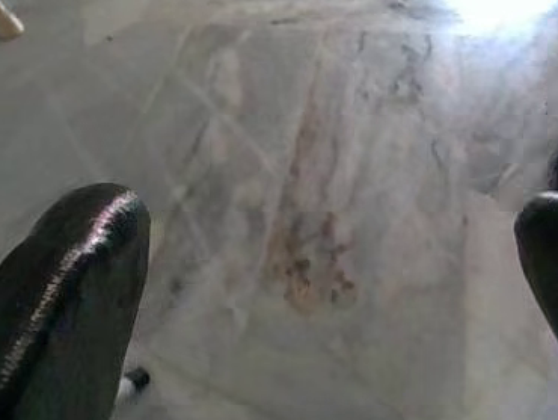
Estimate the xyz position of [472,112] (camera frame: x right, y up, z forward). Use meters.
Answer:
(0.367, 0.184, 1.144)

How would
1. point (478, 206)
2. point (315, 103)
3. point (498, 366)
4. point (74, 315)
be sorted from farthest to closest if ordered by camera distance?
point (315, 103) → point (478, 206) → point (498, 366) → point (74, 315)

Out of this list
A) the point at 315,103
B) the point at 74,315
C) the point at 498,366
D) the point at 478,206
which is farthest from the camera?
the point at 315,103

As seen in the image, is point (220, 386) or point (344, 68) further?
point (344, 68)

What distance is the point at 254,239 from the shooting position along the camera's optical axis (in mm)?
974

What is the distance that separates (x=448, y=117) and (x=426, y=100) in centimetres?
6.2

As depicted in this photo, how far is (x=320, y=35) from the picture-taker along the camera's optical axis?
1.330m

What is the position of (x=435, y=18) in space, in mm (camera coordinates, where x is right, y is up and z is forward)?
(351, 429, 1355)

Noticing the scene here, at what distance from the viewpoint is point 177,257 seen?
0.961 meters

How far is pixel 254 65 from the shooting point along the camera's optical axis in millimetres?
1269

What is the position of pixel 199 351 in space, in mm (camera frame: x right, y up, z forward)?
(-107, -192, 860)

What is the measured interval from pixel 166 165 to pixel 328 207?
0.977 feet

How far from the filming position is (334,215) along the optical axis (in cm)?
99.8

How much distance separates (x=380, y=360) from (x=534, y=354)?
20.9 centimetres

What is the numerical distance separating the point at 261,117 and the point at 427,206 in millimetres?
361

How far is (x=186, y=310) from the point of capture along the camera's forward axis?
2.952 ft

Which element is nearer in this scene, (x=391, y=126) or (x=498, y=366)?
(x=498, y=366)

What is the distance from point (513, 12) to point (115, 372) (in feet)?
4.775

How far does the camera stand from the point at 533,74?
1206mm

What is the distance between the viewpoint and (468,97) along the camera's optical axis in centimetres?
117.1

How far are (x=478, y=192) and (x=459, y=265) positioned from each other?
156 mm

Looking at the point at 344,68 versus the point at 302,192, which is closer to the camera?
the point at 302,192

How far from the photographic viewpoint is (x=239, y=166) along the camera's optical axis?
107.9cm
